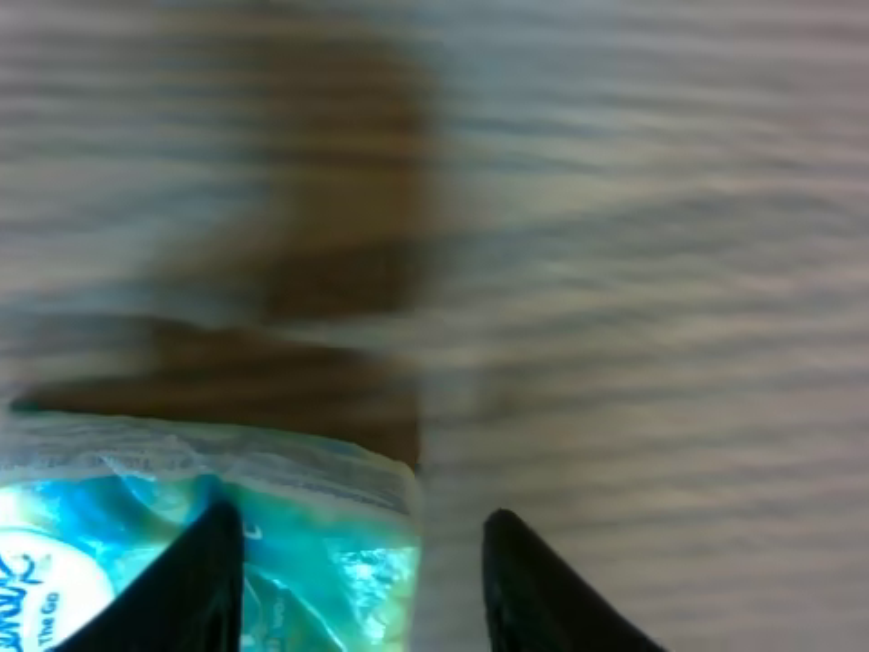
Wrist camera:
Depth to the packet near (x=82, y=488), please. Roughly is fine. Approximately 9 cm
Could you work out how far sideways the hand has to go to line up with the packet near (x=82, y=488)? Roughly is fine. Left: 4 cm
